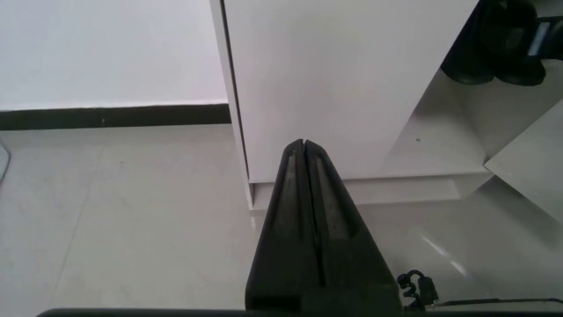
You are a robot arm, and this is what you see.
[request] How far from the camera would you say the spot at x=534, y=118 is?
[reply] 16.6 in
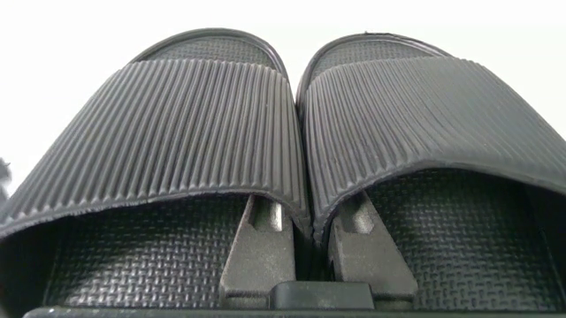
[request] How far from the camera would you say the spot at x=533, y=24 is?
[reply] 12.7 in
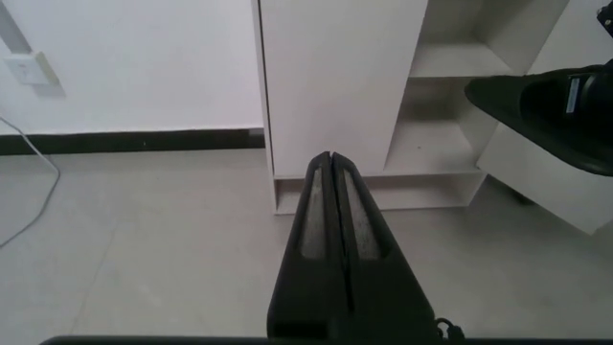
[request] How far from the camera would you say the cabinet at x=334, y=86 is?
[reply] 19.5 in
